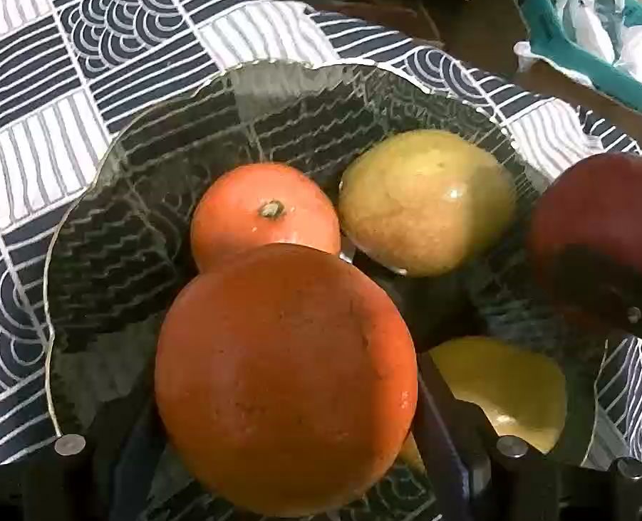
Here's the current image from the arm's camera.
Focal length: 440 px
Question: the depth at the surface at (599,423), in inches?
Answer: around 7.8 inches

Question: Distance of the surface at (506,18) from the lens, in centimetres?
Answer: around 47.3 centimetres

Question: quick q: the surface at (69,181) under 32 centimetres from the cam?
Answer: yes

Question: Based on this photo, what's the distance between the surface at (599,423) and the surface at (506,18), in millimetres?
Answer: around 499 millimetres

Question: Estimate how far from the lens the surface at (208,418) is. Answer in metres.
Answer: around 0.080 metres

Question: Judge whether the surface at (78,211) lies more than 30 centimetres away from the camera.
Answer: no

